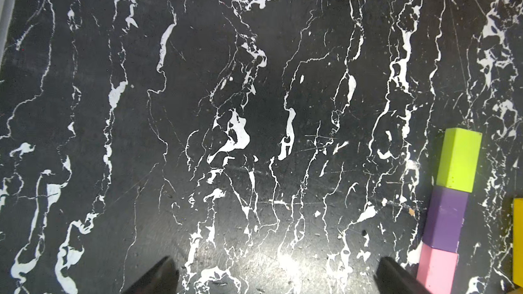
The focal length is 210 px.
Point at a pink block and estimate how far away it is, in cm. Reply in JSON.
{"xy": [438, 262], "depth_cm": 21.9}
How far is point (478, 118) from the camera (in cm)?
23.7
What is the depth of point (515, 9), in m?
0.239
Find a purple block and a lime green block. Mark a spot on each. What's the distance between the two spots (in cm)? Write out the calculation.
Purple block: at (448, 200), depth: about 21.9 cm
Lime green block: at (461, 140), depth: about 22.0 cm
Offset across the image: about 6.0 cm
Depth offset = 22.0 - 21.9 = 0.1 cm
Straight-line distance = sqrt(offset across the image^2 + depth offset^2) = sqrt(6.0^2 + 0.1^2) = 6.0 cm
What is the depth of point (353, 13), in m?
0.227
